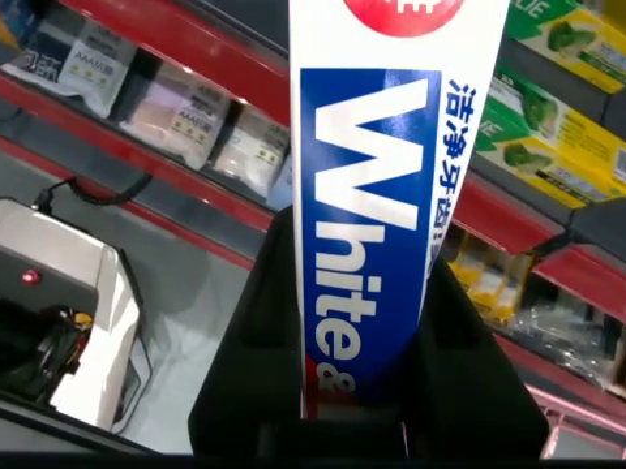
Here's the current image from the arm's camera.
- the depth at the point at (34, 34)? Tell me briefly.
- Somewhere near 59.3 cm.
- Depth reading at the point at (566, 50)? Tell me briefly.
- Its depth is about 32.4 cm.
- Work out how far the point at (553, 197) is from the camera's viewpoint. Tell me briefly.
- Maybe 32.2 cm.
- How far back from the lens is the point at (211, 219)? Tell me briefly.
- Maybe 105.5 cm.
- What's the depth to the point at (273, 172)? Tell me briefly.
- 67.7 cm.
